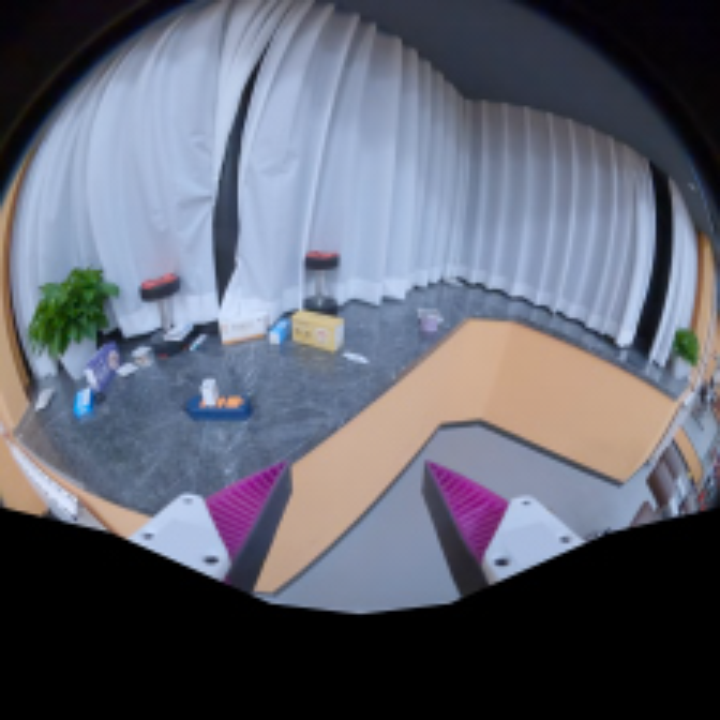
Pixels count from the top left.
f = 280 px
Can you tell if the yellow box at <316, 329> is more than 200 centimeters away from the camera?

no

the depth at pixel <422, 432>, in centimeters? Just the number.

152.8

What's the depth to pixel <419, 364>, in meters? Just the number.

1.023

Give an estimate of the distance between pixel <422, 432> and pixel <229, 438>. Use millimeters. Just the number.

1176

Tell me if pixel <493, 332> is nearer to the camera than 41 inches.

no

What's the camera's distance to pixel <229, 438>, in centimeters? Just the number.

57.6

